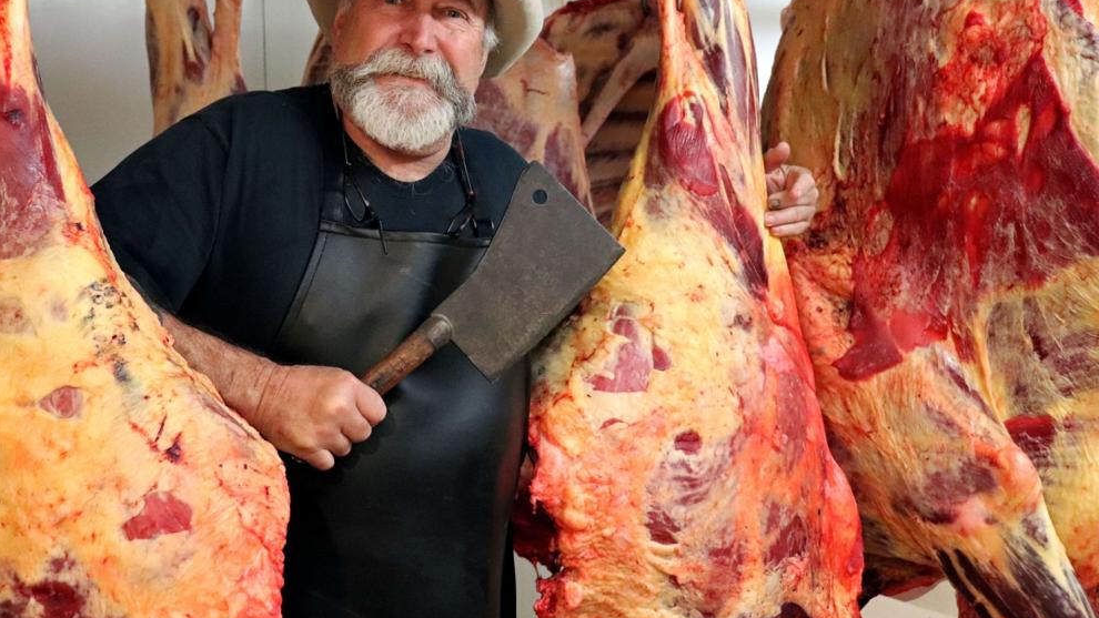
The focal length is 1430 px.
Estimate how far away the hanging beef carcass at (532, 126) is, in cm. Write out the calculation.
Edges: (538, 39), (592, 212)
True size ≈ 39.4 cm
Apparent size = √((592 − 538)² + (212 − 39)²) = 181 px
Distance from the camera = focal length × true size ÷ apparent size = 1430 × 39.4 ÷ 181 = 311.3 cm
